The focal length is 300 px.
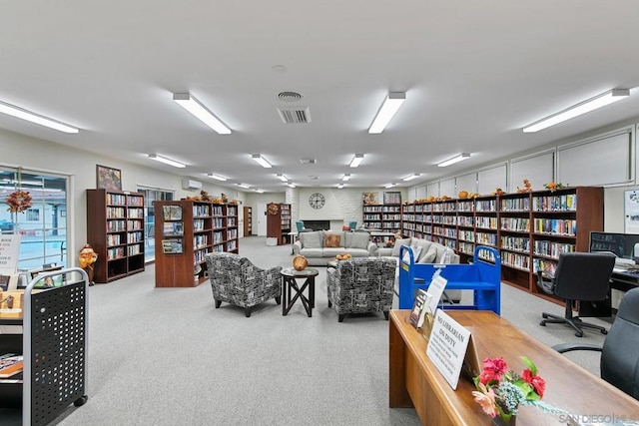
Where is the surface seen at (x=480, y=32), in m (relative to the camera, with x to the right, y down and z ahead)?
(1.17, -1.32, 2.17)

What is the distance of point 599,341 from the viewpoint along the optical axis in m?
3.34

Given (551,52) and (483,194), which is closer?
(551,52)

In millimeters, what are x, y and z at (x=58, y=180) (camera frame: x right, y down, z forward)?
(-5022, -634, 5719)

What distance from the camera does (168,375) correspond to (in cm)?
267

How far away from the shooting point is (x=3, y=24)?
205 cm

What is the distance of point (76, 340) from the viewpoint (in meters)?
2.24

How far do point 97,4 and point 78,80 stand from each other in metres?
1.43

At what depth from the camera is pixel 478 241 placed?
7.10m

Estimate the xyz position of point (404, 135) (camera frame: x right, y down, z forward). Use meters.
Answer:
(1.43, -1.30, 4.98)

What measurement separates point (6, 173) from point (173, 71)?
13.7 ft

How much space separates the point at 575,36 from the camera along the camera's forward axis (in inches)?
87.0

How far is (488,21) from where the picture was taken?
2.04 meters

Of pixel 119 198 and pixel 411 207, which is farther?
pixel 411 207

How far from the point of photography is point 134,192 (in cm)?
762

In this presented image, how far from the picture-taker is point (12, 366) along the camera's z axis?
2.06 metres

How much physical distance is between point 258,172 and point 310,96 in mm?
5943

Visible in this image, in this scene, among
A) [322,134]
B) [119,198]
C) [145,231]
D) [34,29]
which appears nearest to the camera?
[34,29]

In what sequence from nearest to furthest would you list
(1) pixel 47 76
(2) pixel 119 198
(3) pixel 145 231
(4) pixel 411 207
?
(1) pixel 47 76 < (2) pixel 119 198 < (3) pixel 145 231 < (4) pixel 411 207

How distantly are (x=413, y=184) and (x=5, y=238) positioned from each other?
12.3 metres

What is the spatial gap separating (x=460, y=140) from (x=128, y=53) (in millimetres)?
5021

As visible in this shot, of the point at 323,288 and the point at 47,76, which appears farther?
the point at 323,288

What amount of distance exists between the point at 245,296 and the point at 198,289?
6.35 ft
